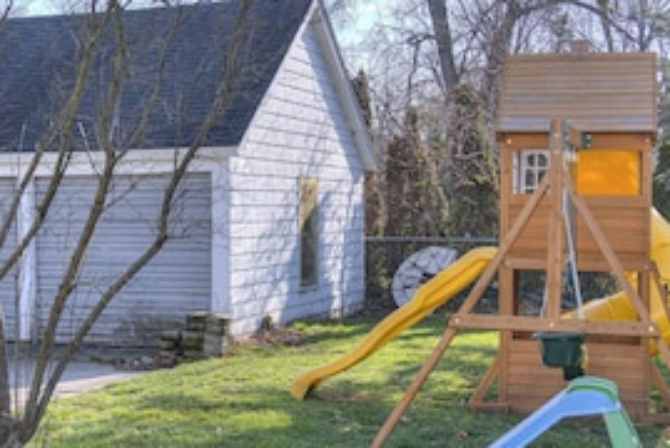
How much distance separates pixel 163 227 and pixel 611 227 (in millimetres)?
4014

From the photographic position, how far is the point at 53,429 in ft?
25.2

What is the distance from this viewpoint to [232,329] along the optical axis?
42.7ft

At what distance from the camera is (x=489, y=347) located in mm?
12877

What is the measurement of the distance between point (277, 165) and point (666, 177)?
6.59m

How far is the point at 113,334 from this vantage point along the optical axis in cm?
1355

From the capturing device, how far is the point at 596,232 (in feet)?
23.9

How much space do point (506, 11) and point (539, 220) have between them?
16.2 metres

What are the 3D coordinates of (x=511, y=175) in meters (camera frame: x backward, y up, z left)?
(-9.65, 0.40, -1.42)

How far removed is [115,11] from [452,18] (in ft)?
71.4

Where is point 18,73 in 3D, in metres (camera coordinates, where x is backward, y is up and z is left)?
(-14.82, 2.00, 4.20)

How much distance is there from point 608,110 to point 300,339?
575cm

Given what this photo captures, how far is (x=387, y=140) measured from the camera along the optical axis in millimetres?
20275

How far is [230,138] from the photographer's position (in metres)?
12.8

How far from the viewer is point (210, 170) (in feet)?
42.6

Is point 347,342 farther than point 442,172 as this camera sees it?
No

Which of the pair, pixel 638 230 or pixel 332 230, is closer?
pixel 638 230

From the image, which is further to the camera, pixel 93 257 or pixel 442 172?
pixel 442 172

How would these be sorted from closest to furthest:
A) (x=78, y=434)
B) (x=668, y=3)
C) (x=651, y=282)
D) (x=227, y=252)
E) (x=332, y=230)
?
(x=78, y=434) → (x=651, y=282) → (x=227, y=252) → (x=332, y=230) → (x=668, y=3)

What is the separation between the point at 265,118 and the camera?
1385 cm

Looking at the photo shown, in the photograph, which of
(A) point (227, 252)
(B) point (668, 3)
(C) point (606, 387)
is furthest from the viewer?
(B) point (668, 3)

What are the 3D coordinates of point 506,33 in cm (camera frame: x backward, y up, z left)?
(-2367, 386, -342)

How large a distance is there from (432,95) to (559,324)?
1983 centimetres
